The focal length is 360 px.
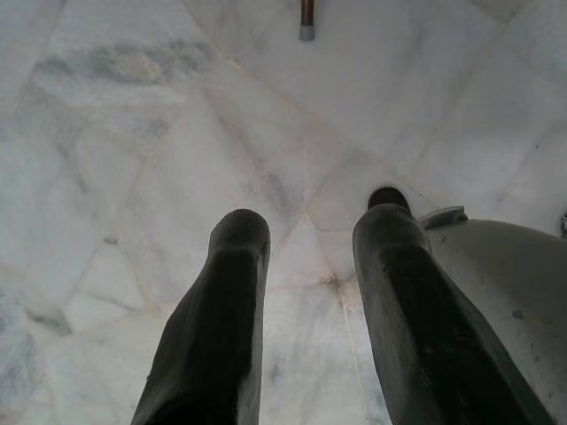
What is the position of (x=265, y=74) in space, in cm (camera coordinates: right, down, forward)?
(-3.4, -22.8, 59.8)

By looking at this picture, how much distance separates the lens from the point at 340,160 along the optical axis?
0.589 meters

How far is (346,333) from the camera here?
2.025ft

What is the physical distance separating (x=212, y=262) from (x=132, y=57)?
2.262 feet

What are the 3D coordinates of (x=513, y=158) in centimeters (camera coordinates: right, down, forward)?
(34.8, -8.2, 54.7)

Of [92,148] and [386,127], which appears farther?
[92,148]

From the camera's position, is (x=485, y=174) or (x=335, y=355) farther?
(x=335, y=355)

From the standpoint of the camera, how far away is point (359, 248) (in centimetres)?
9.4

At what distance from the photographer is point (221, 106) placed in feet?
2.008

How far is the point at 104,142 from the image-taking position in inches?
26.07

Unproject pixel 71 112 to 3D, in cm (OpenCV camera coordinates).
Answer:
(-40.4, -18.9, 67.4)

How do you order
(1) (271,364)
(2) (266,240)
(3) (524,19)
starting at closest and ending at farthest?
(2) (266,240), (3) (524,19), (1) (271,364)

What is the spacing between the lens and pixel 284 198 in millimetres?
612

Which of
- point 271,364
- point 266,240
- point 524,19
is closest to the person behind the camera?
point 266,240

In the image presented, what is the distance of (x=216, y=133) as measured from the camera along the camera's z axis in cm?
61.9

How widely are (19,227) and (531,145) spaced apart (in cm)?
93.0

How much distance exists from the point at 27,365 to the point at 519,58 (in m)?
1.066

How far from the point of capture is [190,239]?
0.650 m

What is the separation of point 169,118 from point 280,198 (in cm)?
24.2

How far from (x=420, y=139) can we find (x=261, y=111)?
0.853 ft

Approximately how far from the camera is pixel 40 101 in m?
0.688

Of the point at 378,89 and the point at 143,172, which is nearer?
the point at 378,89

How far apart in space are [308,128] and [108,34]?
410 mm
